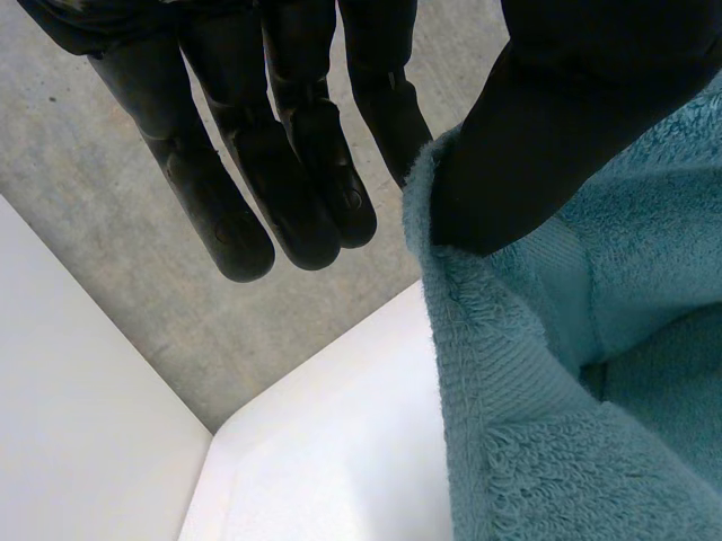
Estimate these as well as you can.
Order the spot at pixel [368, 280] and the spot at pixel [340, 381] by distance to the camera: which is closest?
The spot at pixel [340, 381].
Q: distance between the spot at pixel [148, 396] and the spot at pixel [7, 220]?
27.3 cm.
Which is nearest the camera out of the spot at pixel [115, 455] and the spot at pixel [62, 283]?
The spot at pixel [115, 455].
Let me check the distance from the spot at pixel [62, 283] to the spot at pixel [109, 123].
21.1 cm.
Compute the depth of the spot at pixel [7, 220] in camera coordinates.
53.2 cm.
How far is the spot at pixel [109, 123] from where the picture was taken?
56.0 cm.
Depth estimate for the spot at pixel [148, 396], please.
55.2 cm.
The spot at pixel [115, 455] and the spot at pixel [340, 381]: distance?
23.9 cm.
